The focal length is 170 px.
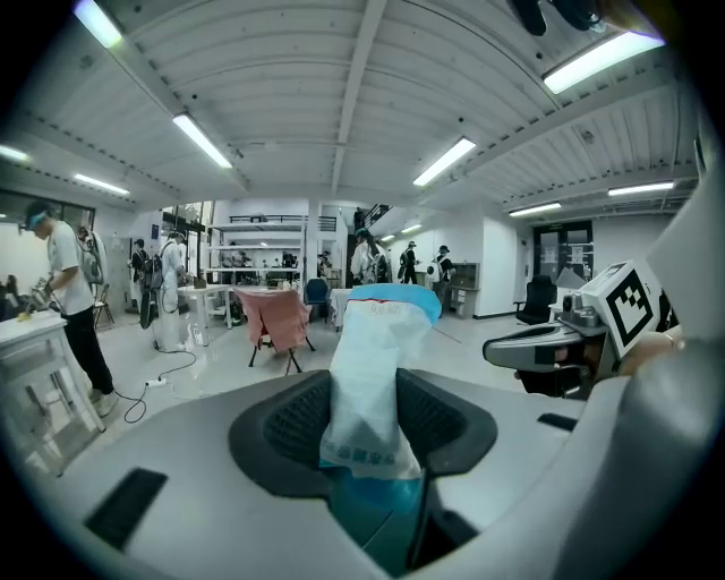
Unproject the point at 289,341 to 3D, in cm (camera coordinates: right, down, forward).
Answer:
(-71.1, 51.6, 157.2)

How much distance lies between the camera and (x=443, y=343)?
2.518m

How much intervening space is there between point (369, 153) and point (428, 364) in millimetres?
3153

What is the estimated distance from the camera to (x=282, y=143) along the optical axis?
189.5cm

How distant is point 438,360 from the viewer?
202.5 cm

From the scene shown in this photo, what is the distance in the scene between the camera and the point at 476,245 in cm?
378.9

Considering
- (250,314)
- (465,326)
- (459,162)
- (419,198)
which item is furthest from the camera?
(419,198)

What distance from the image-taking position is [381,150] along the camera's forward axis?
90.75 inches

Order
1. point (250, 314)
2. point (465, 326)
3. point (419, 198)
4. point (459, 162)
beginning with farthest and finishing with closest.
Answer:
point (419, 198) → point (465, 326) → point (459, 162) → point (250, 314)

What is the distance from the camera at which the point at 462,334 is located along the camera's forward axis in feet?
9.402

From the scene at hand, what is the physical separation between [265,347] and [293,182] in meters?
3.468

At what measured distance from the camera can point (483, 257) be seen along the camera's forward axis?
3.627 meters

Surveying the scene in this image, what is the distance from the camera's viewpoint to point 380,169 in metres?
2.924

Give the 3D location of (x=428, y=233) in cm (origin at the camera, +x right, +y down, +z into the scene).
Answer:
(220.3, -182.6, 538.4)

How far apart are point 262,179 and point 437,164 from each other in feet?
11.418

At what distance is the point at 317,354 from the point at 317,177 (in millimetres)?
3418

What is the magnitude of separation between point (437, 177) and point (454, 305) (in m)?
3.152

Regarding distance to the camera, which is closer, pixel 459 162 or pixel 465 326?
pixel 459 162

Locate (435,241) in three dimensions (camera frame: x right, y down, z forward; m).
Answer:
(2.320, -1.493, 5.138)

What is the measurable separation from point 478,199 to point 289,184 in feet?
15.014

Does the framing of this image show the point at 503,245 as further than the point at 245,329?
Yes

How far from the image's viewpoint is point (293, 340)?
1594 mm

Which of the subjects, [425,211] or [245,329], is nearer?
[245,329]
